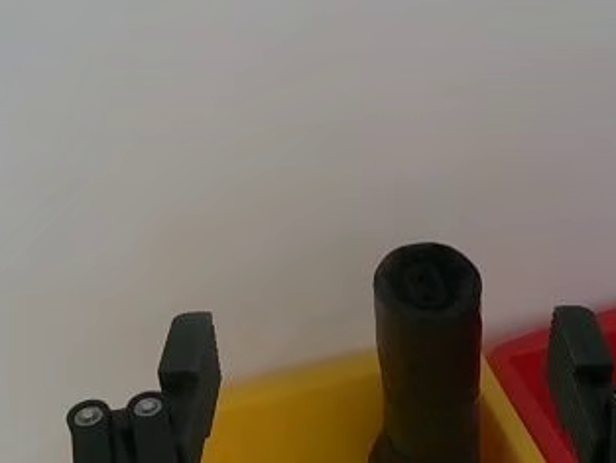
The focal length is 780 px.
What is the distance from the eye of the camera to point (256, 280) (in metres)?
0.35

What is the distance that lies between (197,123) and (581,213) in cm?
19.4

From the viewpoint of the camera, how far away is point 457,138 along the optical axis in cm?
34.2

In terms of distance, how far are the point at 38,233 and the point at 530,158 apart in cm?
21.7

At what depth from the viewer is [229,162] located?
32.0cm

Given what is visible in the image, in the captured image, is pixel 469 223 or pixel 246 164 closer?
pixel 246 164

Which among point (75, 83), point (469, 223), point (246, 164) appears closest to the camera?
point (75, 83)

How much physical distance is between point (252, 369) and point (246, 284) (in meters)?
0.06

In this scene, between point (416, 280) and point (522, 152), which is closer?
point (416, 280)

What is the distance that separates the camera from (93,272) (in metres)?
0.33

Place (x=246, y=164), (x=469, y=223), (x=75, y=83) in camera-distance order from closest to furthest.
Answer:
(x=75, y=83), (x=246, y=164), (x=469, y=223)

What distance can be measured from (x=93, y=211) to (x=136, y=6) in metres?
0.08

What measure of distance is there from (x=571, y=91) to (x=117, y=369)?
0.801 ft

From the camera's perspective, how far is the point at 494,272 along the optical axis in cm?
37.9

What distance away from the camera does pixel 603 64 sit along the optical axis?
0.34m

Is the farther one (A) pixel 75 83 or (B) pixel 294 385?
(B) pixel 294 385

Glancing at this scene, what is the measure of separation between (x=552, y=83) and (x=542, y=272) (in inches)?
3.90

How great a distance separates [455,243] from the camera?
368mm

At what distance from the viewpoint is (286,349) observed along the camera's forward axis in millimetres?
390

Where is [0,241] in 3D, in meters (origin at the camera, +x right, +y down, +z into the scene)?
(-0.121, 0.004, 0.314)

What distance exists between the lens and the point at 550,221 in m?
0.38

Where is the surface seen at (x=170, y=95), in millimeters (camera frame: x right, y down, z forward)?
(-52, -52, 302)

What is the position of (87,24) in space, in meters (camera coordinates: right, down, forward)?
(-0.078, -0.073, 0.283)
